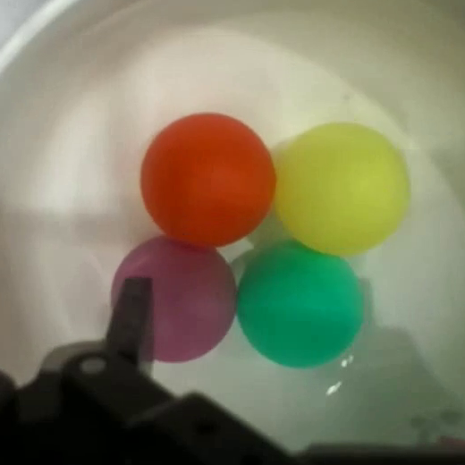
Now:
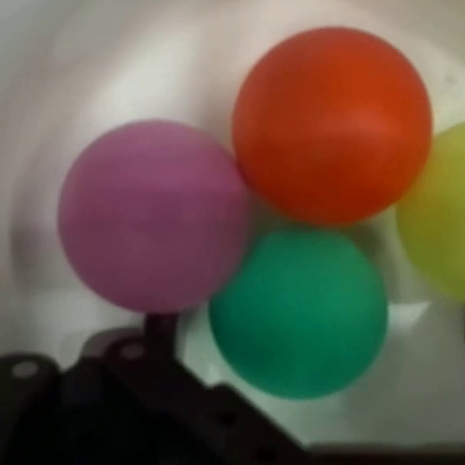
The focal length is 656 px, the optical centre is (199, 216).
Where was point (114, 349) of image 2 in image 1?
on the gripper
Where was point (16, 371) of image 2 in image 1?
on the gripper
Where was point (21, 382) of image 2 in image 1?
on the gripper
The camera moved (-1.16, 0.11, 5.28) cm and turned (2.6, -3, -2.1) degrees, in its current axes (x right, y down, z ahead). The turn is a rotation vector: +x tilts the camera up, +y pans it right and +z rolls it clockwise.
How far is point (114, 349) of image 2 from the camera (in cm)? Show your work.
Match in image 1: it moves with the camera, so can't triangulate
Depth by eye ~ 12.0 cm
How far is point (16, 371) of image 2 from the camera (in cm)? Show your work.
Match in image 1: it moves with the camera, so can't triangulate
Depth by eye ~ 11.2 cm
